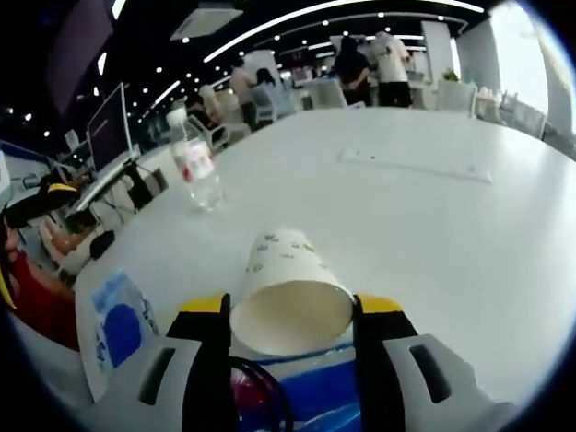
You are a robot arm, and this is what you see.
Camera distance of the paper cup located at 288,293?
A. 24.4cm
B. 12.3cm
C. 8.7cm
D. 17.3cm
C. 8.7cm

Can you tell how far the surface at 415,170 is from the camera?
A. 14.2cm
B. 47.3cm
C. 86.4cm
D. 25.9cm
D. 25.9cm

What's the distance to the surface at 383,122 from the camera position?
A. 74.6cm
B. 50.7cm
B. 50.7cm

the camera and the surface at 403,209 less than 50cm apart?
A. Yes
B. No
A. Yes

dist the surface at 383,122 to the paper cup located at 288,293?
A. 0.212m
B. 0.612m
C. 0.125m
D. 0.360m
B. 0.612m

